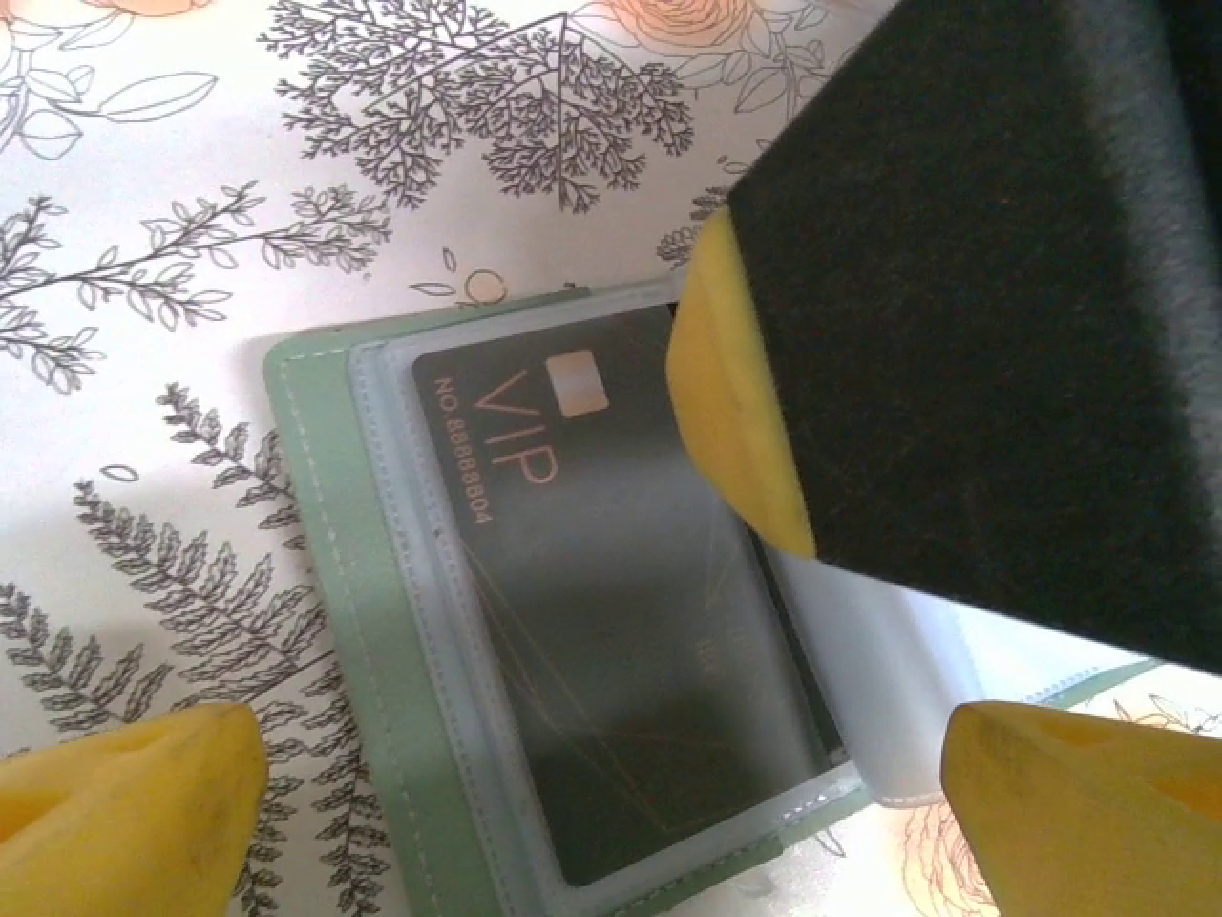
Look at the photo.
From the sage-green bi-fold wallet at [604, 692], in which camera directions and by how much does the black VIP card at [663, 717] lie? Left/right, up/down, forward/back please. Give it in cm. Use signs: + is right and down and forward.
(0.9, 0.5, 0.2)
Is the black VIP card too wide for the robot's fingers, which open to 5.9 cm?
No.
